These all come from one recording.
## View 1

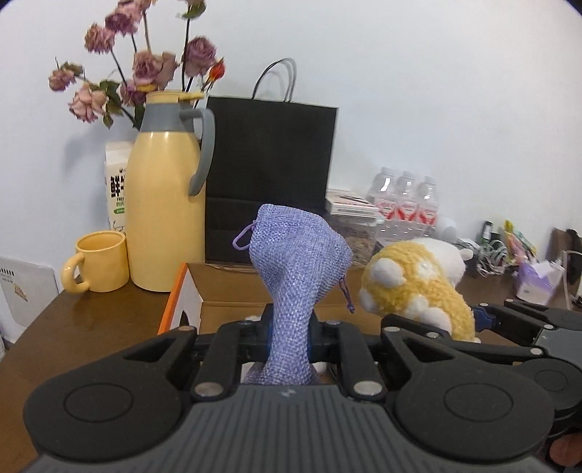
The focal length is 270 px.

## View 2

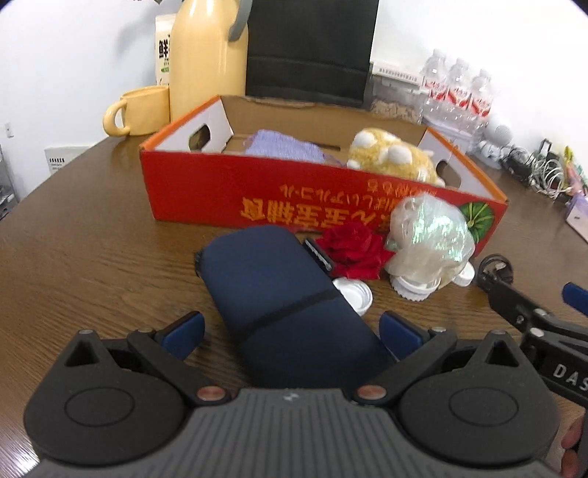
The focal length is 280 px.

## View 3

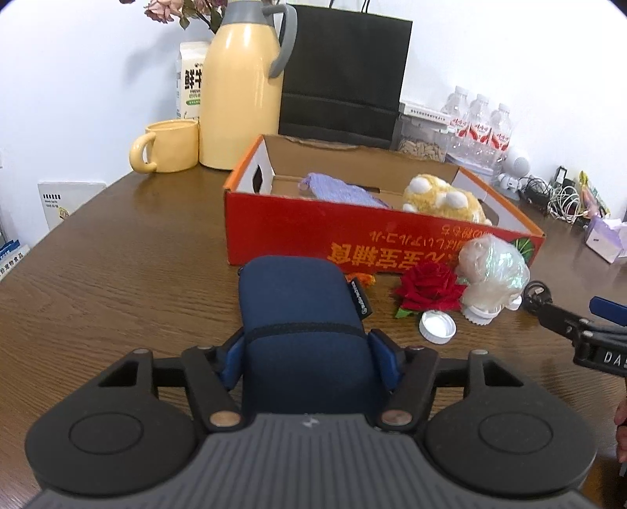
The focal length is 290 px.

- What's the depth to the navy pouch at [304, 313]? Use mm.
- Close to 137 mm.
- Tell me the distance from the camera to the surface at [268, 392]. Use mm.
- 110 mm from the camera.
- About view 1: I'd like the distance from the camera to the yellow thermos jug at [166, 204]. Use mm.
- Depth: 364 mm.
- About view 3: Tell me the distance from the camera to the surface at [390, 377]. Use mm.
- 106 mm.
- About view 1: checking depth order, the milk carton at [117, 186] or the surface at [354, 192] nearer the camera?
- Should be the milk carton at [117, 186].
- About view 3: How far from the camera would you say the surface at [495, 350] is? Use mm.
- 204 mm, roughly.
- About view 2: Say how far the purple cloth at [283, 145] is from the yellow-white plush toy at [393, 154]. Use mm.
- I get 141 mm.
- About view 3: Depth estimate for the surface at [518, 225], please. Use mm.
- 289 mm or so.
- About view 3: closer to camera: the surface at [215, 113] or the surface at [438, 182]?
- The surface at [438, 182], by the look of it.
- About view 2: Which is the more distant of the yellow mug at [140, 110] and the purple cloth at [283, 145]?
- The yellow mug is more distant.
